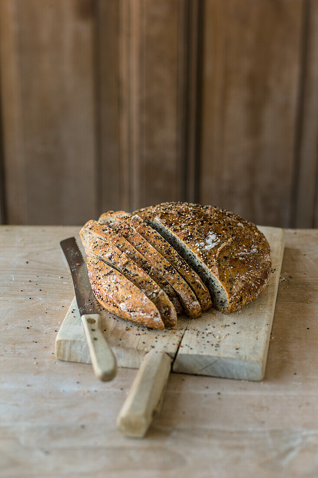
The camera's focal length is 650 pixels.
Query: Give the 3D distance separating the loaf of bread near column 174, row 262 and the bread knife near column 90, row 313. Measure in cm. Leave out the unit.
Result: 14.0
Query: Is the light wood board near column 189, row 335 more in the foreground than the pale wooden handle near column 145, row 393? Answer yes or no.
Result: No
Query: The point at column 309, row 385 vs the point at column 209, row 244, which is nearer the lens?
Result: point at column 309, row 385
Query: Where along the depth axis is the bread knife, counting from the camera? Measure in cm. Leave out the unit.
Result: 89.9
